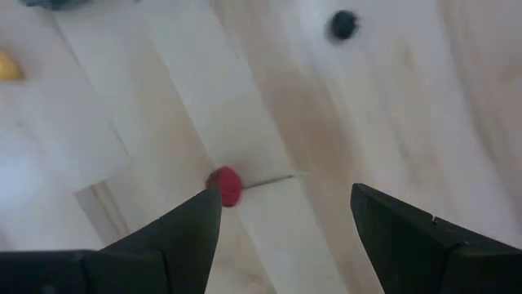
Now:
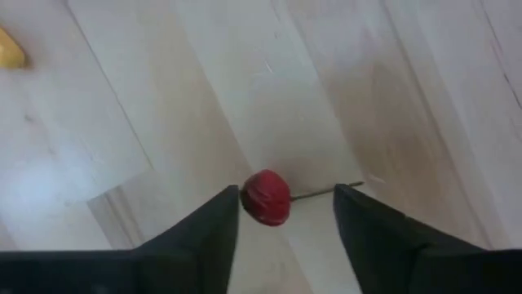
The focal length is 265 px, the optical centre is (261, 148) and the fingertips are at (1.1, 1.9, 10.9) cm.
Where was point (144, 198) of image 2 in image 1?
[126, 190]
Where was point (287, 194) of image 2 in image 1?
[240, 184]
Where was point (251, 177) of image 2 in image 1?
[213, 172]
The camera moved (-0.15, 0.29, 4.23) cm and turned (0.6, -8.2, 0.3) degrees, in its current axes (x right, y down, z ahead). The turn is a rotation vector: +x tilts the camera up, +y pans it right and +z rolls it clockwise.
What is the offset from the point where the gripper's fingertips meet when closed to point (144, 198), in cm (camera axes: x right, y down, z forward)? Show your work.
Match in image 1: (126, 190)
Lens distortion: small
Corrected for the turn = (126, 190) rotated by (-0.6, 8.2, -0.3) degrees = (171, 191)
Shift in x = 171 - 144 = 27 px
Pixels from centre = 171 - 261 = -90 px
Depth = (focal length · move right - pixels from centre · move ahead) / shift = (265 · (-0.15) - (-90) · 4.23) / 27 = (-39.75 - (-380.7)) / 27 = 340.95 / 27 = 12.6 cm
Right of the camera = (x - centre x) · depth / focal length = (144 - 261) · 12.6 / 265 = -5.6 cm
Down from the camera = (y - centre y) · depth / focal length = (198 - 148) · 12.6 / 265 = 2.4 cm
From the fingertips = (right, down, depth) - fingertips = (-5.6, 2.4, 12.6) - (1.1, 1.9, 10.9) = (-6.7, 0.5, 1.7) cm
Between the fingers? no
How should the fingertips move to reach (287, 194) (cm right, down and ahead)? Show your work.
Match in image 1: (240, 184)
Lens distortion: small
Corrected for the turn = (240, 184) rotated by (-0.6, 8.2, -0.3) degrees = (278, 187)
Shift in x = 278 - 287 = -9 px, too small to triangulate
Depth by eye ≈ 11.1 cm
Right of the camera = (x - centre x) · depth / focal length = (287 - 261) · 11.1 / 265 = 1.1 cm
Down from the camera = (y - centre y) · depth / focal length = (194 - 148) · 11.1 / 265 = 1.9 cm
From the fingertips = (right, down, depth) - fingertips = (1.1, 1.9, 11.1) - (1.1, 1.9, 10.9) = (0.0, 0.0, 0.2) cm
Between the fingers? yes
